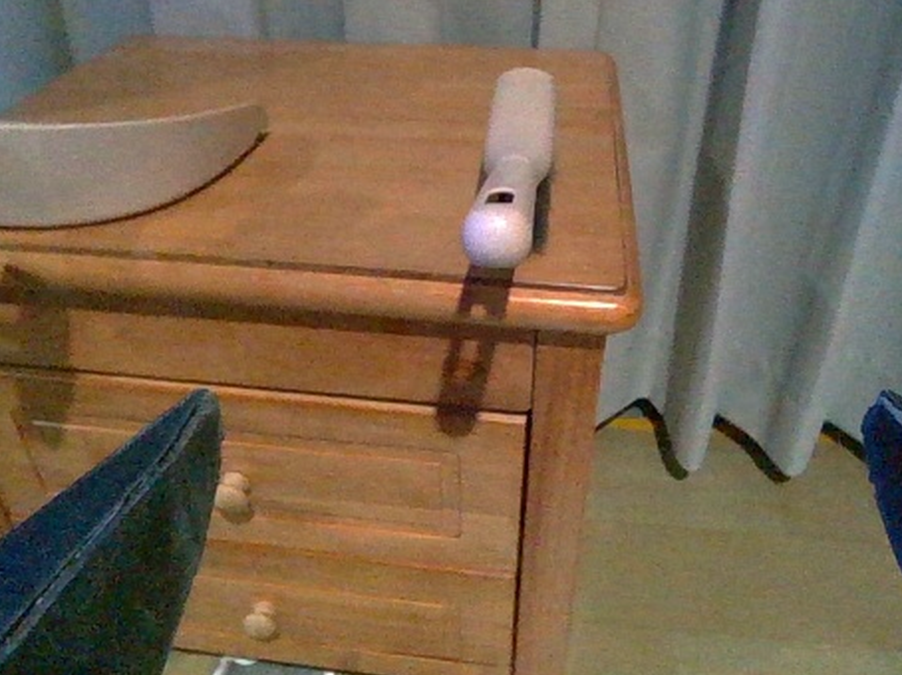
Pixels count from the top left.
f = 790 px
Operator: For alignment with the wooden two-drawer nightstand seen at x=408, y=392, would you move the gripper left or right?
[A] right [B] left
Robot: [B]
Operator: How far in front of the end effector tip, along its axis, is the wooden two-drawer nightstand seen at x=408, y=392?
[A] 92.4 centimetres [B] 50.4 centimetres [C] 27.5 centimetres [D] 15.0 centimetres
Robot: [C]
